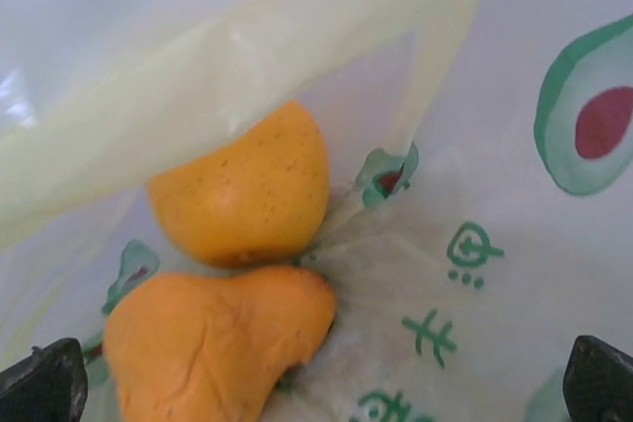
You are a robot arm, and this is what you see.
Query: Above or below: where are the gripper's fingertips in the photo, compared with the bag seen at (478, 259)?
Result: below
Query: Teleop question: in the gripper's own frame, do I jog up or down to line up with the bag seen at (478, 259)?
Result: down
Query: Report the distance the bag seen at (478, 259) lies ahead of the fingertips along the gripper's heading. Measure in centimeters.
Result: 8.5
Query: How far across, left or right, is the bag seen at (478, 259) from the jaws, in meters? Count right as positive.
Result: +0.057
